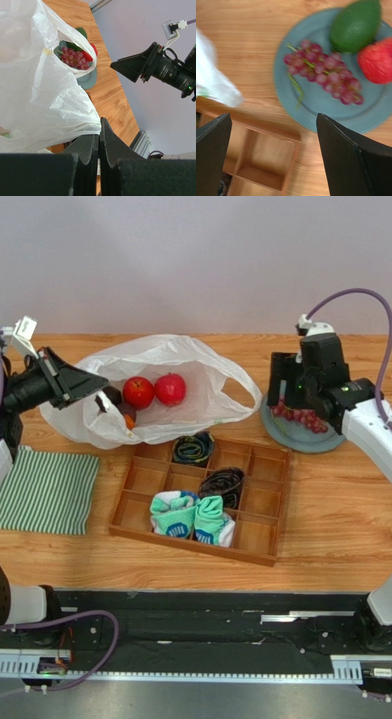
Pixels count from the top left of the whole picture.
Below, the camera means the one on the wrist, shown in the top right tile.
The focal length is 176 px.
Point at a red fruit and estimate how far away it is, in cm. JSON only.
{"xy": [383, 59], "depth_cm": 23.9}
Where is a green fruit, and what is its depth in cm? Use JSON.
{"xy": [355, 24], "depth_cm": 24.2}
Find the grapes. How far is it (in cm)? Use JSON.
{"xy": [324, 76], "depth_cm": 27.3}
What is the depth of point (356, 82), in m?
0.274
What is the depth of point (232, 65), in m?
0.345
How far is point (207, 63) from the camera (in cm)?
17.2
